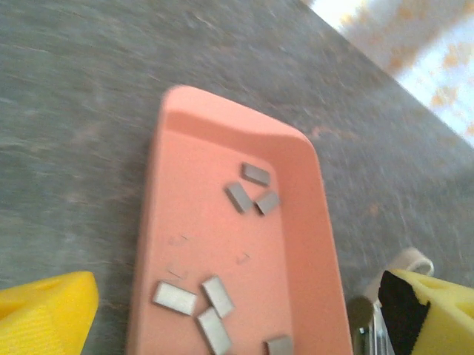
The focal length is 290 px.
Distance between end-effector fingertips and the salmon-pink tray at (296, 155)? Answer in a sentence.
Distance from the claw tips to the salmon-pink tray at (296, 155) is estimated at 6.8 inches.

